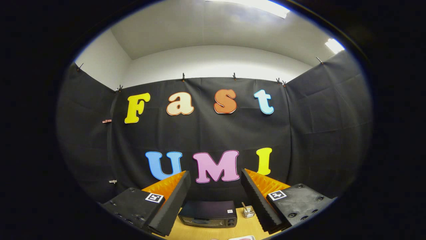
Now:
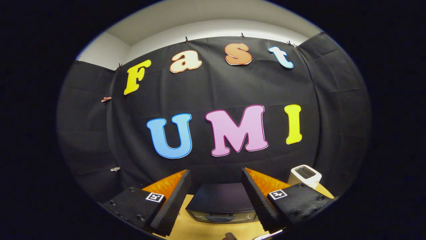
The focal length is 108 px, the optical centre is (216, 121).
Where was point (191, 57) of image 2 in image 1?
[185, 101]
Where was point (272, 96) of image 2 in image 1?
[247, 141]
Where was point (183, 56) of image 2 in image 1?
[178, 97]
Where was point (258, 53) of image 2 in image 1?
[243, 100]
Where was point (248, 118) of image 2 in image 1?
[225, 159]
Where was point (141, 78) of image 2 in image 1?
[141, 112]
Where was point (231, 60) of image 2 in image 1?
[218, 109]
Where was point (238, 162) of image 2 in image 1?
[216, 187]
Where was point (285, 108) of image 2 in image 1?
[257, 151]
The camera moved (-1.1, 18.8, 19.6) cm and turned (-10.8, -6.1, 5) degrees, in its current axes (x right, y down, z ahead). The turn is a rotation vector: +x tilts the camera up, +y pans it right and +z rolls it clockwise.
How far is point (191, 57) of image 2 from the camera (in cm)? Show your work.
Same point in image 1: (185, 101)
Lens distortion: too large to triangulate
Depth ~ 61.2 cm
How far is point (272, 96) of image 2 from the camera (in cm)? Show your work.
Same point in image 1: (247, 141)
Lens distortion: too large to triangulate
Depth ~ 59.9 cm
